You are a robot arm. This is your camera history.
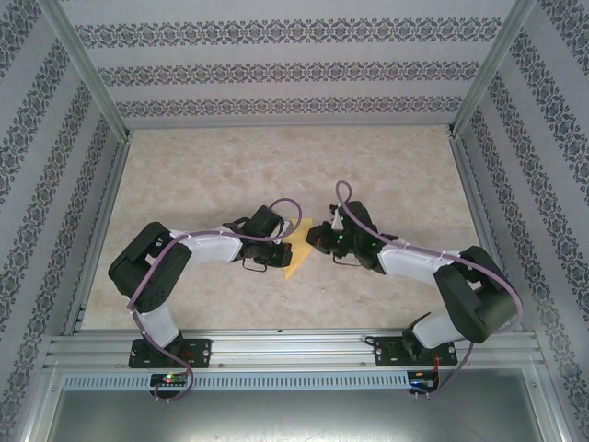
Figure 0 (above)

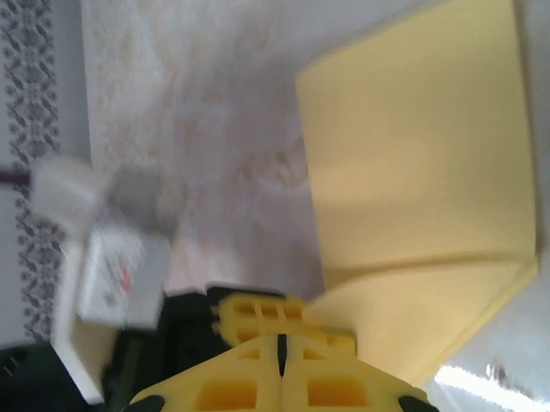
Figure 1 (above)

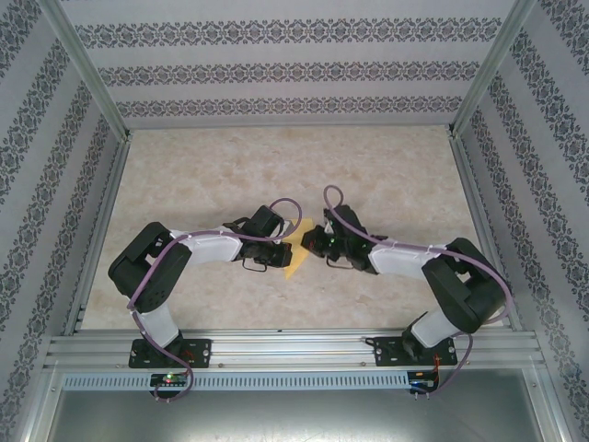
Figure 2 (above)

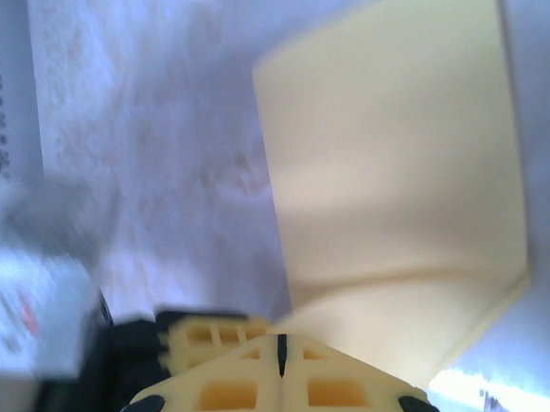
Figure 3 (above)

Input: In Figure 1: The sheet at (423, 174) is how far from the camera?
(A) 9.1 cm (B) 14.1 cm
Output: B
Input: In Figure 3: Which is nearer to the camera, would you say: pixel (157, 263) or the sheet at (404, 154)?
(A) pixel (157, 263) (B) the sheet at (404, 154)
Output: B
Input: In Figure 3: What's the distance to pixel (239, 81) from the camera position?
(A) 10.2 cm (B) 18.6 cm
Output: B
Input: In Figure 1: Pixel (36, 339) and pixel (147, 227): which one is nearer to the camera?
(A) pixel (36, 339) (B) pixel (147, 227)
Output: B
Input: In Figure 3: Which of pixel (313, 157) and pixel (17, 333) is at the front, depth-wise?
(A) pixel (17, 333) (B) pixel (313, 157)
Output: A
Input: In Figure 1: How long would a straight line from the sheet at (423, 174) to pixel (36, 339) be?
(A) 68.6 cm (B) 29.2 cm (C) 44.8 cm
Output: A
